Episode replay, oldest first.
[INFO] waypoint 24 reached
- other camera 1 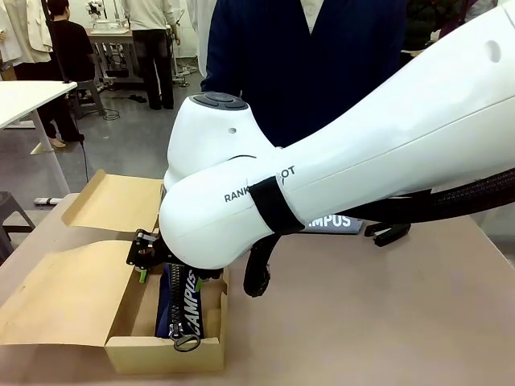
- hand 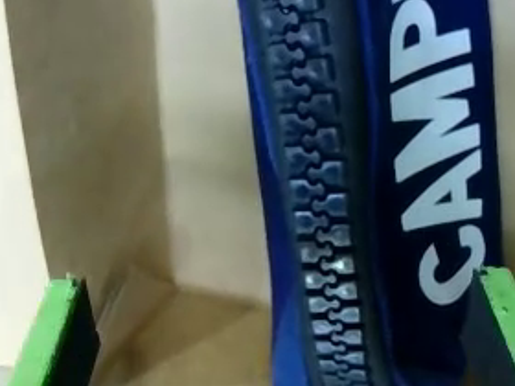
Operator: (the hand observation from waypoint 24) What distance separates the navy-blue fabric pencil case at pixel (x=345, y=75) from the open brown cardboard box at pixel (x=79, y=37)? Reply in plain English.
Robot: The Euclidean distance from the navy-blue fabric pencil case at pixel (x=345, y=75) to the open brown cardboard box at pixel (x=79, y=37) measures 10.5 centimeters.
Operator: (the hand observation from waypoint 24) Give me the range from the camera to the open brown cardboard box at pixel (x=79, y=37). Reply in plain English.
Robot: The camera sees the open brown cardboard box at pixel (x=79, y=37) at a depth of 20.9 centimeters.
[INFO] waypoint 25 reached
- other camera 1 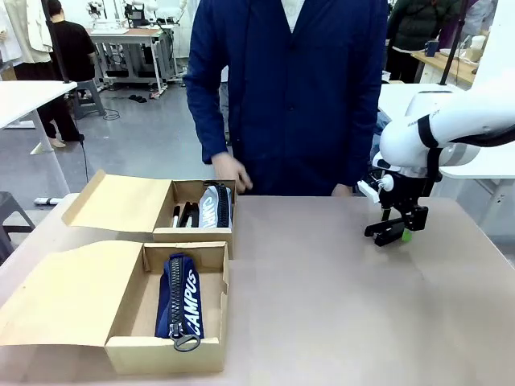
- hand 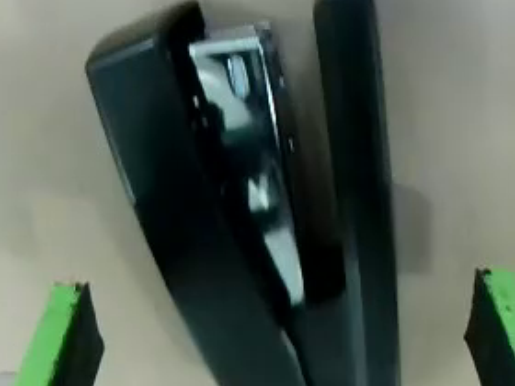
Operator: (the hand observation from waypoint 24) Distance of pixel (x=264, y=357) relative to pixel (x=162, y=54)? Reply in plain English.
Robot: The distance from pixel (x=162, y=54) to pixel (x=264, y=357) is 12.7 centimeters.
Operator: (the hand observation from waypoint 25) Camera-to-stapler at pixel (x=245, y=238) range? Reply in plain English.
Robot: The distance between the camera and the stapler at pixel (x=245, y=238) comes out to 12.9 centimeters.
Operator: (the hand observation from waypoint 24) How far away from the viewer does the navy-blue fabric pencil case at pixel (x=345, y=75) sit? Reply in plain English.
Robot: The camera sees the navy-blue fabric pencil case at pixel (x=345, y=75) at a depth of 14.2 centimeters.
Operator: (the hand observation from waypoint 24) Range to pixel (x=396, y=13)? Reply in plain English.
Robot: Along the camera's viewing axis, pixel (x=396, y=13) is 18.0 centimeters out.
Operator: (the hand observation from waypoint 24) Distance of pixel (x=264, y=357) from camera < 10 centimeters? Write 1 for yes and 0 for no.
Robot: 0
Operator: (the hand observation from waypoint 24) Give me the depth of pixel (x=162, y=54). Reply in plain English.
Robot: The camera sees pixel (x=162, y=54) at a depth of 25.9 centimeters.
